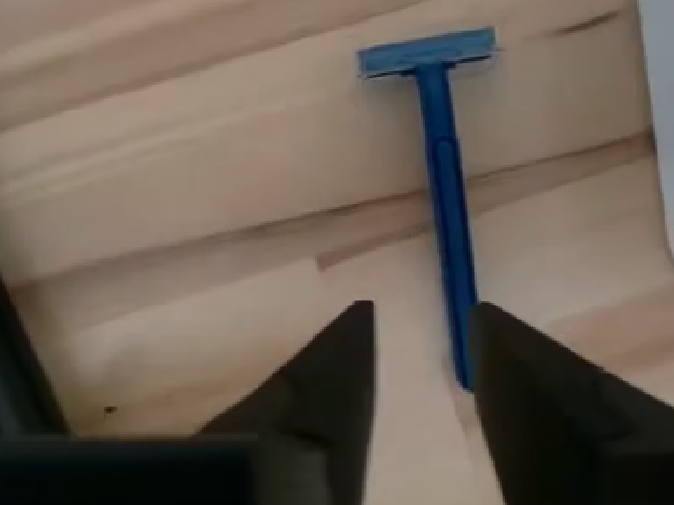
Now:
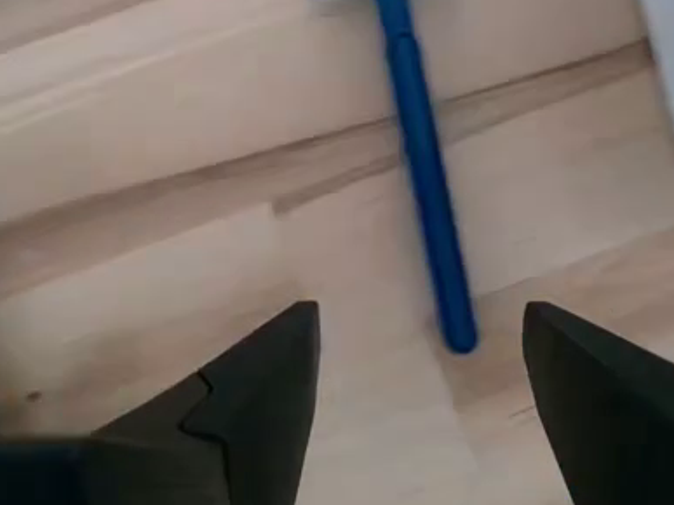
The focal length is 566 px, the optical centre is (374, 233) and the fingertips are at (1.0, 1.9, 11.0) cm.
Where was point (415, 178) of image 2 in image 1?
[443, 242]
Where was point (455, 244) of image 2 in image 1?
[473, 297]
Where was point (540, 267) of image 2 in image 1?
[540, 318]
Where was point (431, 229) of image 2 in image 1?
[453, 284]
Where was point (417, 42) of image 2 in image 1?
[455, 139]
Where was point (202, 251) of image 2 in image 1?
[254, 297]
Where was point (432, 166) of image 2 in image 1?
[460, 233]
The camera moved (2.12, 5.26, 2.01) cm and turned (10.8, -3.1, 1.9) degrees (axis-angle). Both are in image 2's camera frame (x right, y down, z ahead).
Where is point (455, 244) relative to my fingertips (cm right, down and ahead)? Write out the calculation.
Same point in image 1: (473, 297)
Lens distortion: small
Without the rotation = (473, 297) rotated by (-10.8, 3.1, -1.9) degrees = (514, 406)
Disparity in y = 406 - 244 = 162 px
Pixels from centre = 406 - 233 = 173 px
Depth = (focal length * move down - pixels from centre * move ahead) / disparity = (566 * 5.26 - 173 * 2.01) / 162 = (2977.16 - 347.73) / 162 = 2629.43 / 162 = 16.2 cm
Right of the camera = (x - centre x) * depth / focal length = (455 - 374) * 16.2 / 566 = 2.3 cm
Down from the camera = (y - centre y) * depth / focal length = (244 - 233) * 16.2 / 566 = 0.3 cm
Offset = (right, down, depth) - fingertips = (2.3, 0.3, 16.2) - (1.0, 1.9, 11.0) = (1.3, -1.6, 5.2) cm
Is that point where the fingertips would close? no
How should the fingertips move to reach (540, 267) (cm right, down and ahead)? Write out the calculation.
Same point in image 1: (540, 318)
Lens distortion: small
Without the rotation = (540, 318) rotated by (-10.8, 3.1, -1.9) degrees = (588, 428)
Disparity in y = 428 - 267 = 161 px
Pixels from centre = 428 - 233 = 195 px
Depth = (focal length * move down - pixels from centre * move ahead) / disparity = (566 * 5.26 - 195 * 2.01) / 161 = (2977.16 - 391.95) / 161 = 2585.21 / 161 = 16.1 cm
Right of the camera = (x - centre x) * depth / focal length = (540 - 374) * 16.1 / 566 = 4.7 cm
Down from the camera = (y - centre y) * depth / focal length = (267 - 233) * 16.1 / 566 = 1.0 cm
Offset = (right, down, depth) - fingertips = (4.7, 1.0, 16.1) - (1.0, 1.9, 11.0) = (3.7, -0.9, 5.1) cm
Is that point where the fingertips would close? no
